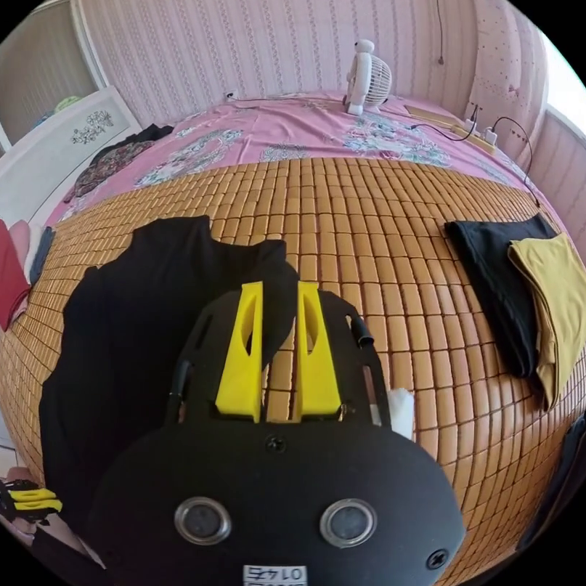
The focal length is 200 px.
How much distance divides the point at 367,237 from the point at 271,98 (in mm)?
1358

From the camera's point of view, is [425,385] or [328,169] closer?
[425,385]

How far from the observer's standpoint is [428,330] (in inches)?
8.74

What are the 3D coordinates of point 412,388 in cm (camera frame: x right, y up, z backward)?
(13.3, -10.5, -19.2)

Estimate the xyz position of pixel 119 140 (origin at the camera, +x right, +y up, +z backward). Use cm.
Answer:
(-141.2, 124.8, -97.6)

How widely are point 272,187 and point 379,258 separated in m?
0.260

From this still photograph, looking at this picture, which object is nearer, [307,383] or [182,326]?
[307,383]

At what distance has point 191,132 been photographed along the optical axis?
29.92 inches

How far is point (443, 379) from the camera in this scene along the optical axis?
0.623 feet

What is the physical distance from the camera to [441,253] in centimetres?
27.2

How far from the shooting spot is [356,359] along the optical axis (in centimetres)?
7.5

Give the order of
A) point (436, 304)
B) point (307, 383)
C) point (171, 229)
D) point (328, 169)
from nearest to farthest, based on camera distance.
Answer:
1. point (307, 383)
2. point (436, 304)
3. point (171, 229)
4. point (328, 169)

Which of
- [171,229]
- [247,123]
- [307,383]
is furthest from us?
[247,123]

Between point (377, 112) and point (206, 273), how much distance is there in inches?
39.39

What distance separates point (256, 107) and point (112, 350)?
129.6 cm

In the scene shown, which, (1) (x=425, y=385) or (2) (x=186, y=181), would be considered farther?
(2) (x=186, y=181)

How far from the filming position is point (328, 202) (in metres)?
0.344

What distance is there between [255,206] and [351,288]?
0.237 meters

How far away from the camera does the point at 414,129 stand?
22.03 inches

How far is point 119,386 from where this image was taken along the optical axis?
7.88 inches

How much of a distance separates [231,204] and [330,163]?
25.3cm

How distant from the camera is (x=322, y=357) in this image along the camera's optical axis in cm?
7.6

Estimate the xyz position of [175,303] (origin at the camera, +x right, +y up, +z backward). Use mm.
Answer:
(-163, -17, -254)
